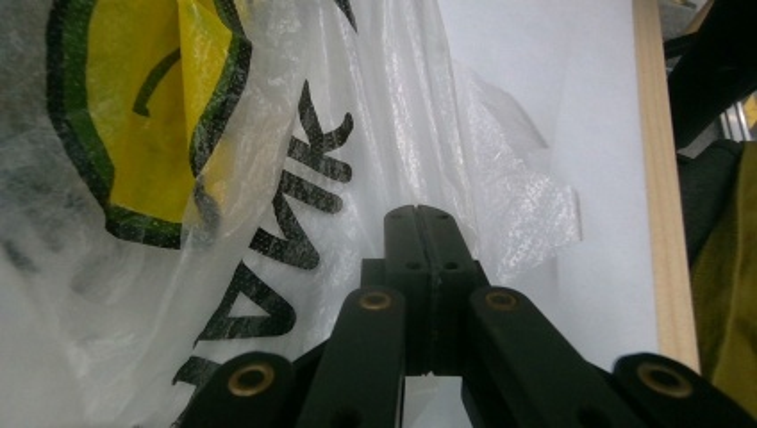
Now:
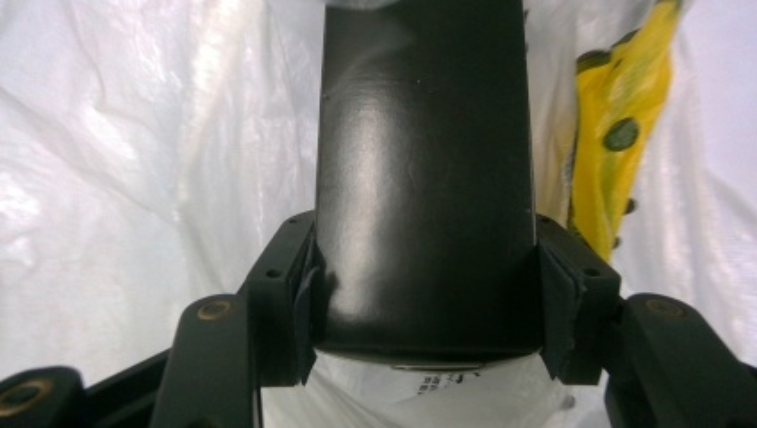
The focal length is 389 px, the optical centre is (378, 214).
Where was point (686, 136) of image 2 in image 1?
[460, 81]
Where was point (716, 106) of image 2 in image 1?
[494, 60]
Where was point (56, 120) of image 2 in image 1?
out of view
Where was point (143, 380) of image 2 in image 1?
on the gripper
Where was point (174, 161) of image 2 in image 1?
out of view
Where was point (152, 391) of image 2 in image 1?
on the gripper
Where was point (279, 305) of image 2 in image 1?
on the gripper
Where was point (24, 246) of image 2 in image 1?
out of view
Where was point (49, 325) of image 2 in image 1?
out of view
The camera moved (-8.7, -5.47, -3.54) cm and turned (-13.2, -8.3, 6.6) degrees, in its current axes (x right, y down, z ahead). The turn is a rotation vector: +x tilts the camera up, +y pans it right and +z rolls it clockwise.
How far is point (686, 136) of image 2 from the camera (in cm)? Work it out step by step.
In image 1: (460, 81)
Lens distortion: small
Corrected for the turn = (460, 81) rotated by (13.2, 8.3, -6.6) degrees = (511, -53)
Shift in y = -53 - 136 = -189 px
Pixels from centre = -53 - 214 = -267 px
Depth = (focal length * move down - pixels from centre * move ahead) / shift = (389 * (-5.47) - (-267) * (-3.54)) / (-189) = (-2127.83 - 945.18) / (-189) = -3073.01 / (-189) = 16.3 cm
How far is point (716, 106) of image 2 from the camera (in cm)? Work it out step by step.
In image 1: (494, 60)
Lens distortion: small
Corrected for the turn = (494, 60) rotated by (13.2, 8.3, -6.6) degrees = (552, -89)
Shift in y = -89 - 106 = -195 px
Pixels from centre = -89 - 214 = -303 px
Depth = (focal length * move down - pixels from centre * move ahead) / shift = (389 * (-5.47) - (-303) * (-3.54)) / (-195) = (-2127.83 - 1072.62) / (-195) = -3200.45 / (-195) = 16.4 cm
